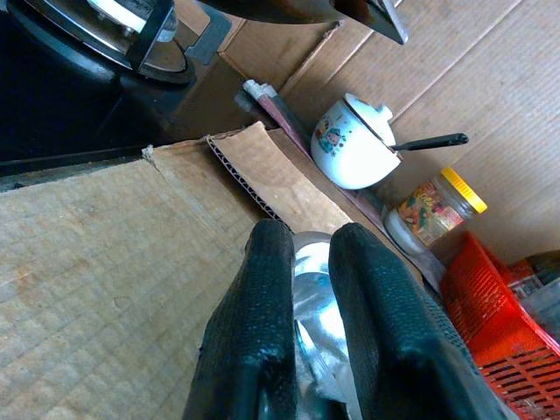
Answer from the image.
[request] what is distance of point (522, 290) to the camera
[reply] Approximately 42 cm
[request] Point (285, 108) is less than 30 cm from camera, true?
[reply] No
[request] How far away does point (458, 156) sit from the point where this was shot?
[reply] Approximately 53 cm
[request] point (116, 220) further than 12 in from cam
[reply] No
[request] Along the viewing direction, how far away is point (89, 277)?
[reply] Approximately 13 cm
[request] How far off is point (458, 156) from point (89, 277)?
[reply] Approximately 53 cm
